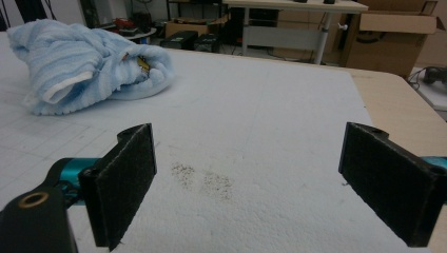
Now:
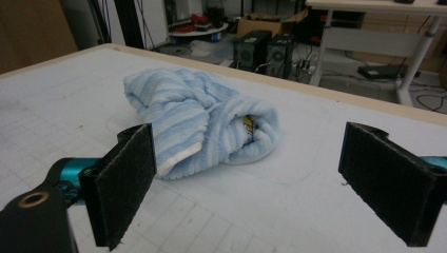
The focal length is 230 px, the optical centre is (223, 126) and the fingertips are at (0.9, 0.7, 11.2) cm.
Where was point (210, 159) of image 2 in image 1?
[102, 89]
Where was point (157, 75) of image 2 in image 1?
[44, 22]
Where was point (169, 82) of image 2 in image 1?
[56, 26]
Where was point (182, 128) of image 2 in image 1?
[70, 60]
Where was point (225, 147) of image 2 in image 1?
[116, 77]
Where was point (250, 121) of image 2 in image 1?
[146, 64]
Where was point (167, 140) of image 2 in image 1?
[53, 70]
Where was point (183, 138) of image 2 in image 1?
[71, 68]
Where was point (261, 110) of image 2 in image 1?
[154, 51]
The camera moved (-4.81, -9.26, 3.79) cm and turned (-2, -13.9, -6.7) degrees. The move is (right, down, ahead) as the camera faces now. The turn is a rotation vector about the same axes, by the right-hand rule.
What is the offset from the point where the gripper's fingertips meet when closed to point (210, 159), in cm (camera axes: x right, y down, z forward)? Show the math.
Same point in image 1: (102, 89)
Lens distortion: small
Without the rotation = (102, 89) rotated by (2, 13.9, 6.7) degrees = (171, 75)
Shift in y = 75 - 159 = -84 px
Pixels from centre = 75 - 126 = -51 px
Depth = (focal length · move down - pixels from centre · move ahead) / shift = (230 · (-9.26) - (-51) · 3.79) / (-84) = (-2129.8 - (-193.29)) / (-84) = -1936.51 / (-84) = 23.1 cm
Right of the camera = (x - centre x) · depth / focal length = (210 - 223) · 23.1 / 230 = -1.3 cm
Down from the camera = (y - centre y) · depth / focal length = (159 - 126) · 23.1 / 230 = 3.3 cm
Offset = (right, down, depth) - fingertips = (-1.3, 3.3, 23.1) - (0.9, 0.7, 11.2) = (-2.2, 2.6, 11.9) cm
Between the fingers? no
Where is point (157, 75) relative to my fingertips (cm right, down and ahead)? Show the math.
Same point in image 1: (44, 22)
Lens distortion: small
Without the rotation = (44, 22) rotated by (2, 13.9, 6.7) degrees = (130, 12)
Shift in y = 12 - 75 = -63 px
Pixels from centre = 12 - 126 = -114 px
Depth = (focal length · move down - pixels from centre · move ahead) / shift = (230 · (-9.26) - (-114) · 3.79) / (-63) = (-2129.8 - (-432.06)) / (-63) = -1697.74 / (-63) = 26.9 cm
Right of the camera = (x - centre x) · depth / focal length = (157 - 223) · 26.9 / 230 = -7.7 cm
Down from the camera = (y - centre y) · depth / focal length = (75 - 126) · 26.9 / 230 = -6.0 cm
Offset = (right, down, depth) - fingertips = (-7.7, -6.0, 26.9) - (0.9, 0.7, 11.2) = (-8.6, -6.7, 15.7) cm
Between the fingers? no
